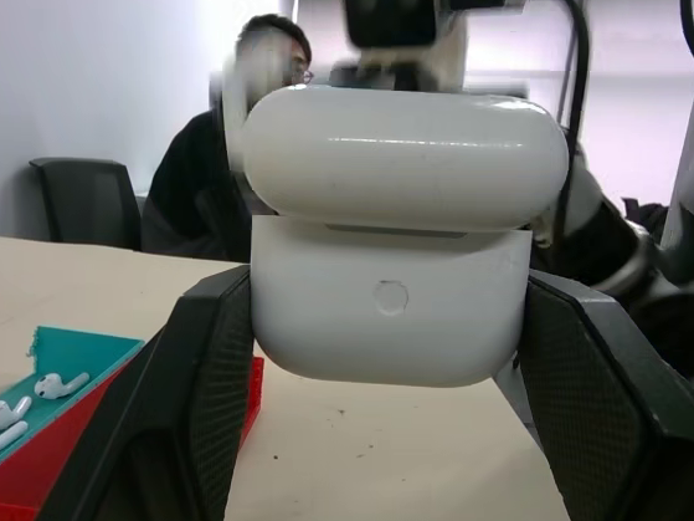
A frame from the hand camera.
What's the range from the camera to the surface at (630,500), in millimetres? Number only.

61

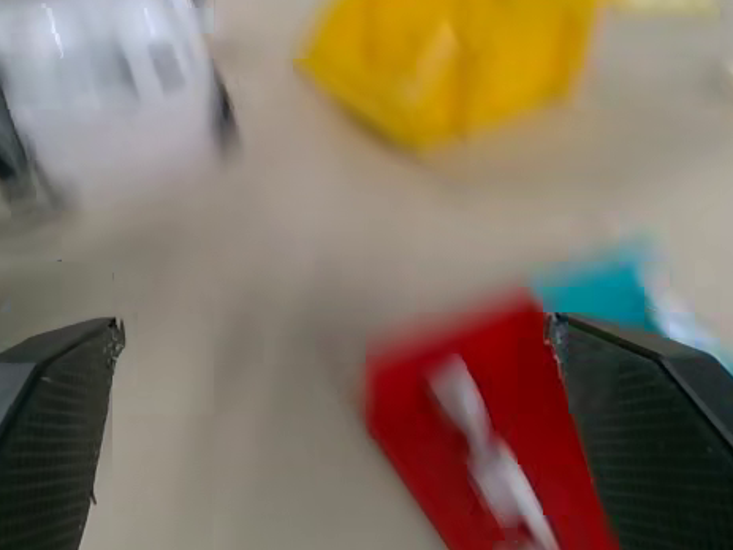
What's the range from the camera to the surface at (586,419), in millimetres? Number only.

96

